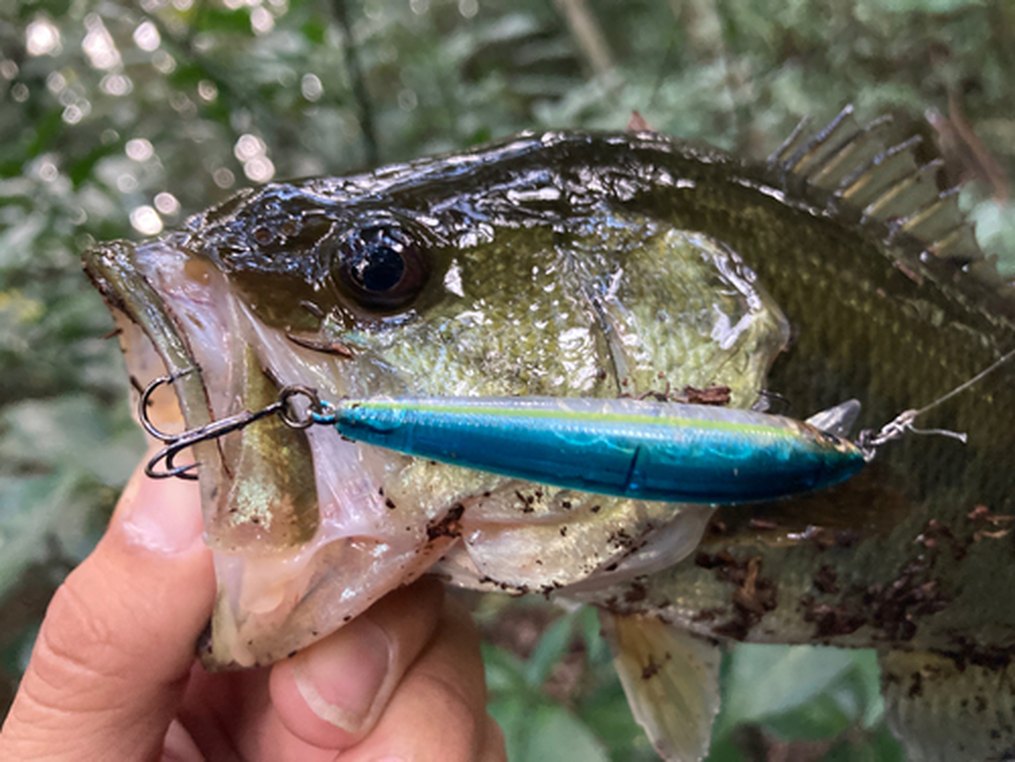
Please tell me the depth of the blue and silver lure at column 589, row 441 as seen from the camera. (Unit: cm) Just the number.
10
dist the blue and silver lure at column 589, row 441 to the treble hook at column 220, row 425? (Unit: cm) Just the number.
5
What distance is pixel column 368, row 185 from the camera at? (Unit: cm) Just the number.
13
